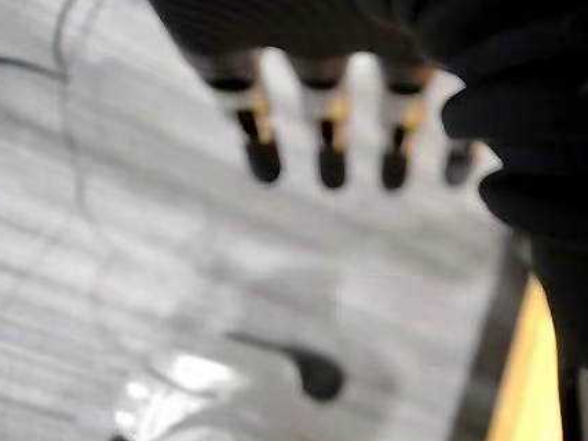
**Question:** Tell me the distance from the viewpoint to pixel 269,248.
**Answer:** 60.5cm

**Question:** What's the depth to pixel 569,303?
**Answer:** 6.2cm

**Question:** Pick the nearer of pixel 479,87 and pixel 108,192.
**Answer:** pixel 479,87

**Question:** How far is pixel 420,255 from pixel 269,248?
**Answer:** 24.8cm

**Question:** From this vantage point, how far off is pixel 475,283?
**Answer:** 67.8cm

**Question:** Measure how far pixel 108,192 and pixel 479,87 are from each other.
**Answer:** 57.2cm

